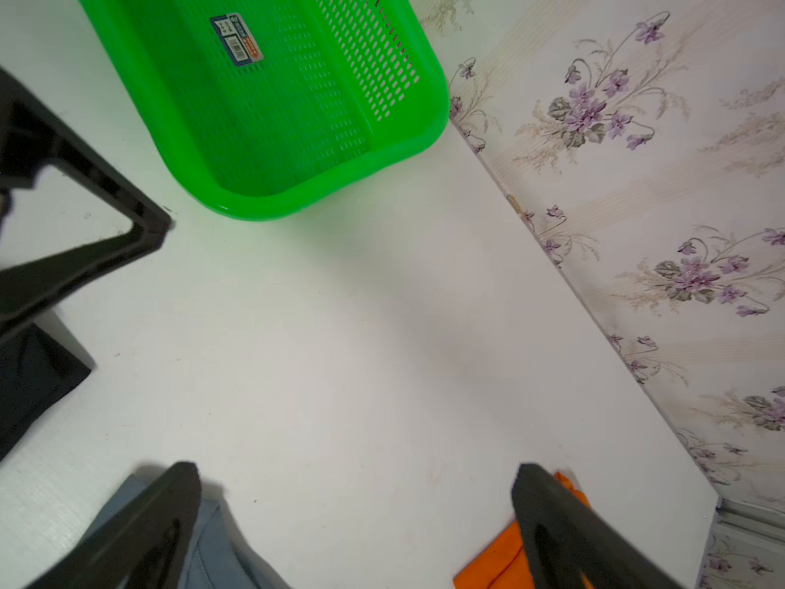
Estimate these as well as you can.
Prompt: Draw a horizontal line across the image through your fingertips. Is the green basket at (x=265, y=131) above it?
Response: yes

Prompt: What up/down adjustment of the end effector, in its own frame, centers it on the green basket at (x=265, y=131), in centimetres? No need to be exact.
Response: up 7 centimetres

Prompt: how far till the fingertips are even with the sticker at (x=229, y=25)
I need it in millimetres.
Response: 371 millimetres

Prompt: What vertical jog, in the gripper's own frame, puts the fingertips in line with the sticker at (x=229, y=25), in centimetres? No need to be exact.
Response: up 17 centimetres

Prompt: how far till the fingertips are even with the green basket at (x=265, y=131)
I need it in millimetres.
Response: 318 millimetres

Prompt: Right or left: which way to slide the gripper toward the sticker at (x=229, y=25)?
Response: left

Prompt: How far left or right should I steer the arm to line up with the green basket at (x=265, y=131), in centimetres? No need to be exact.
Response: left 9 centimetres

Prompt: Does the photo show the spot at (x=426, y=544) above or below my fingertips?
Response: below

